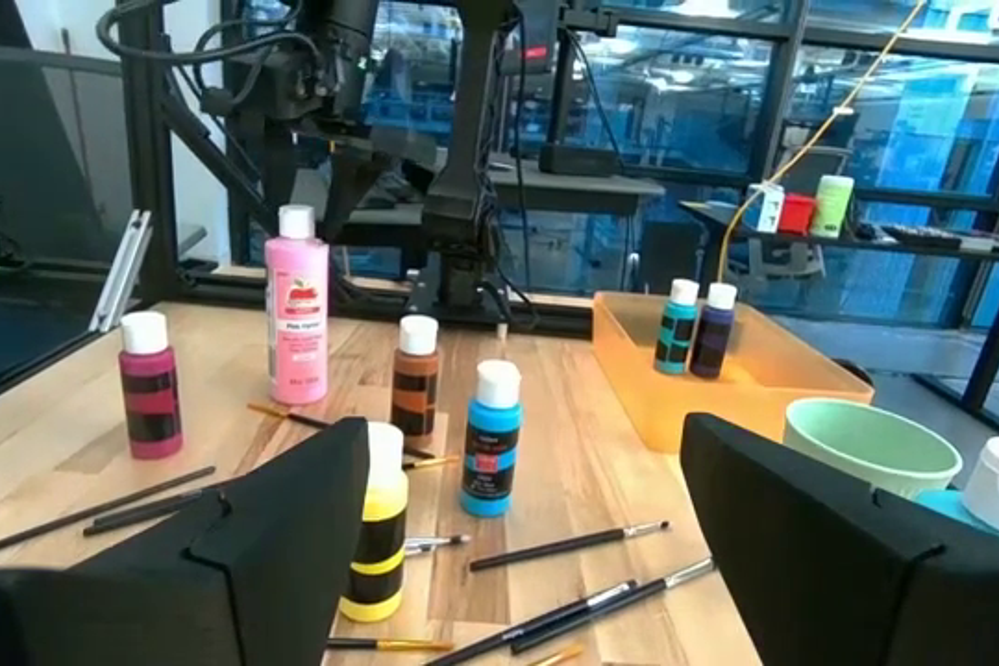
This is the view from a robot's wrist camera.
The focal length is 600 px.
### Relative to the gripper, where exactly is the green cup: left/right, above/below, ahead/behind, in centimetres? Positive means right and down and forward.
(20.9, 12.5, 21.2)

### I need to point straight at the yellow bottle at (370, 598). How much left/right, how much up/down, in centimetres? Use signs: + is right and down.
(-6.5, 17.3)

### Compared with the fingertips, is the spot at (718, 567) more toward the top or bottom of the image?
bottom

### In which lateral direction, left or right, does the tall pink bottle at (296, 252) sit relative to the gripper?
left

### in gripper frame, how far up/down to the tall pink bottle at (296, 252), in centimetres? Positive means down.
5.0

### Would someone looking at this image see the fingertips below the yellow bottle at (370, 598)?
no

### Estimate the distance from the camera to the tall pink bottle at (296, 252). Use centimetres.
46.6

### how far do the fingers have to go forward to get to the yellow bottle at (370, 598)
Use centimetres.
13.6

